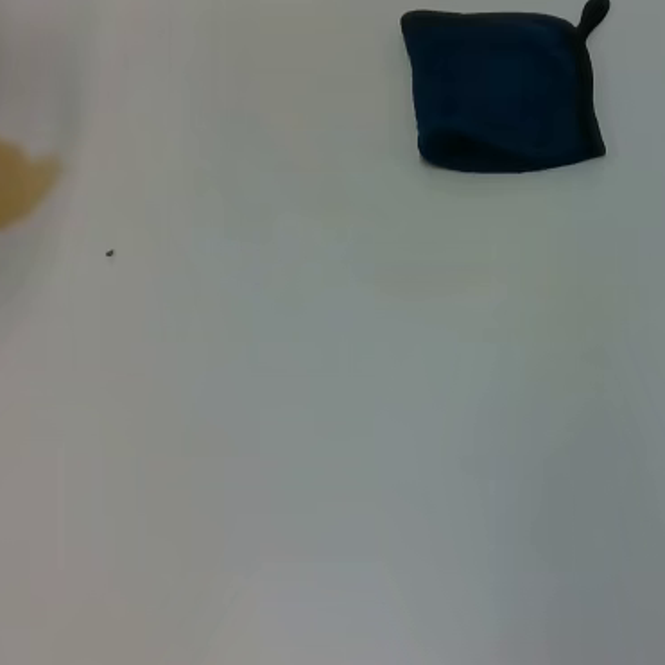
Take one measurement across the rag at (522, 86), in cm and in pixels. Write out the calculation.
True span ≈ 10.6 cm
Edges: (414, 97), (592, 79)
Span in pixels = √((592 - 414)² + (97 - 79)²) = 179 px
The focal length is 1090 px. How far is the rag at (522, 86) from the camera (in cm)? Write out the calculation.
Depth = focal length × true span / span in pixels = 1090 × 10.6 / 179 = 64.5 cm
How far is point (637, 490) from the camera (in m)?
0.507
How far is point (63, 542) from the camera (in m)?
0.494
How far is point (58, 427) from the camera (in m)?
0.525
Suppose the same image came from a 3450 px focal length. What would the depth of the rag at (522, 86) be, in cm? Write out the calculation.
Depth = focal length × true span / span in pixels = 3450 × 10.6 / 179 = 204.3 cm
